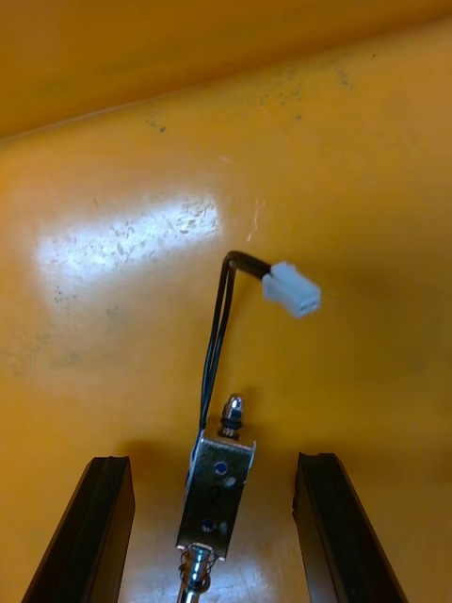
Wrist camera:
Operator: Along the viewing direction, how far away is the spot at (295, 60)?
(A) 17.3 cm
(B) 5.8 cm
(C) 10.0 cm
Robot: C
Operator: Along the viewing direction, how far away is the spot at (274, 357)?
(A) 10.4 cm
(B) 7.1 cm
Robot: A
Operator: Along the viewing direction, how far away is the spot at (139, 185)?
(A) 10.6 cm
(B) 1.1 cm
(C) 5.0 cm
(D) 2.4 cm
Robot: A
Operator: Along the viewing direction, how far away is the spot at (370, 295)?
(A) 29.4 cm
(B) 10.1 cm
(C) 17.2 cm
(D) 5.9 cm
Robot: B
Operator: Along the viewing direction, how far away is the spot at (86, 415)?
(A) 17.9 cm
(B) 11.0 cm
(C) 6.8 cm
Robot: B
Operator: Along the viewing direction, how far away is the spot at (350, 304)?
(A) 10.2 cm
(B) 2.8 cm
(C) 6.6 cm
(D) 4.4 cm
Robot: A
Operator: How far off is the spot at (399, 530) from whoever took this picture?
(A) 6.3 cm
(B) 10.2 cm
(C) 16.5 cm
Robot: B
